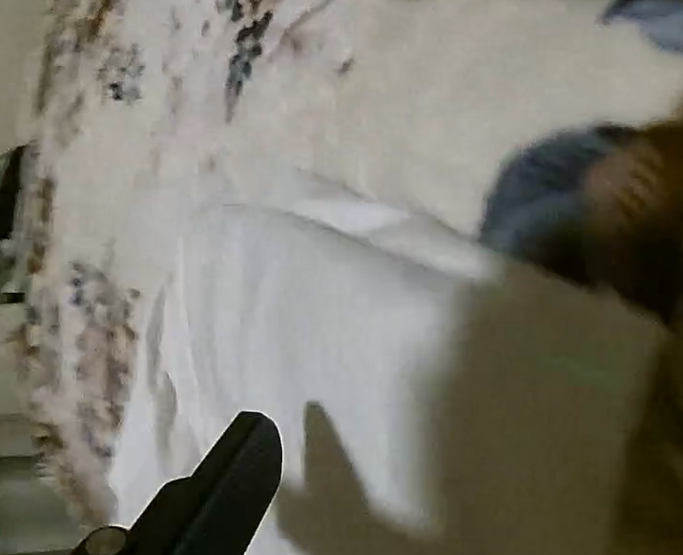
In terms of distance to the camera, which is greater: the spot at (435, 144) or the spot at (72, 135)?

The spot at (72, 135) is the farther one.

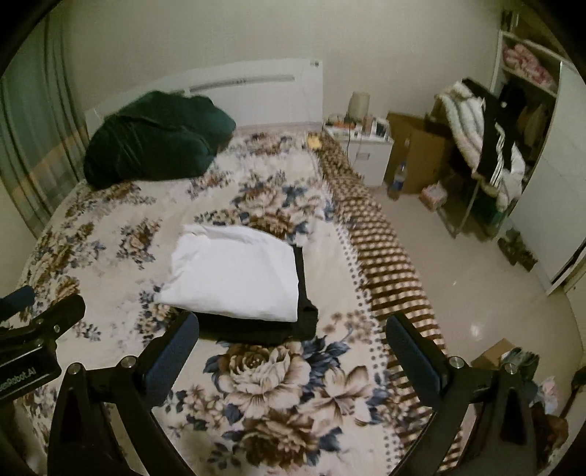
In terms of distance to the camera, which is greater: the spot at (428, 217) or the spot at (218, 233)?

The spot at (428, 217) is the farther one.

